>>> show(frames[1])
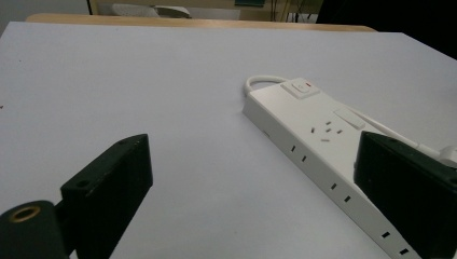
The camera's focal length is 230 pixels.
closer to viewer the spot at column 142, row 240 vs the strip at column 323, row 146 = The spot at column 142, row 240
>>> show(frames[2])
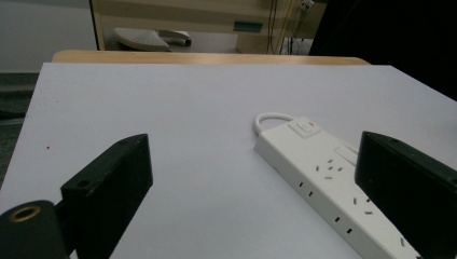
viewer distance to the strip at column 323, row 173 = 0.23 m
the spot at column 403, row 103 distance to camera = 0.47 m
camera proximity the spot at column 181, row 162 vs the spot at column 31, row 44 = The spot at column 181, row 162
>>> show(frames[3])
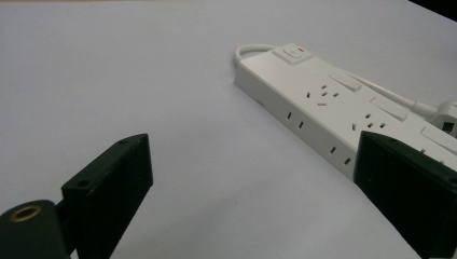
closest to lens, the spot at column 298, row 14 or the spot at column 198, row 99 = The spot at column 198, row 99
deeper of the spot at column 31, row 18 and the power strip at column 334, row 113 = The spot at column 31, row 18
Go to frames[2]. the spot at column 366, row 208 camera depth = 0.21 m
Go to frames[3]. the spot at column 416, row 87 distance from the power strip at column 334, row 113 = 0.17 m
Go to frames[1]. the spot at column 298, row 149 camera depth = 0.20 m
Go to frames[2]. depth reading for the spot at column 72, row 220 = 0.06 m
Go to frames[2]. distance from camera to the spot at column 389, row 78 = 0.57 m
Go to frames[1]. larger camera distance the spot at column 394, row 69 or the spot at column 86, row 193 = The spot at column 394, row 69
